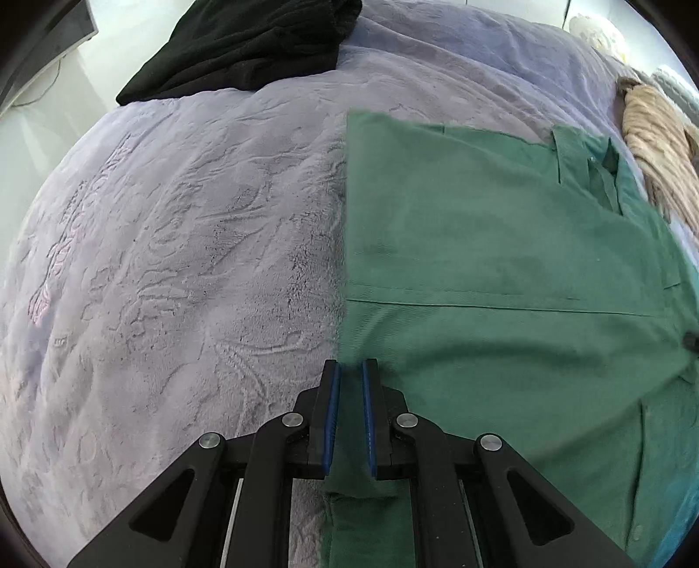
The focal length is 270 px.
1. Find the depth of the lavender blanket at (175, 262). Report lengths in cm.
13.9 cm.
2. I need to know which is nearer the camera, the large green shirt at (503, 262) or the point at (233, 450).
The point at (233, 450).
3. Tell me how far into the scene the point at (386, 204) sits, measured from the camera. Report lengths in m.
0.134 m.
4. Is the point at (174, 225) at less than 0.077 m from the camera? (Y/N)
N.
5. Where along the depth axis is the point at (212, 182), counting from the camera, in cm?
16.4 cm.
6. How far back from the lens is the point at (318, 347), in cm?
12.0 cm.
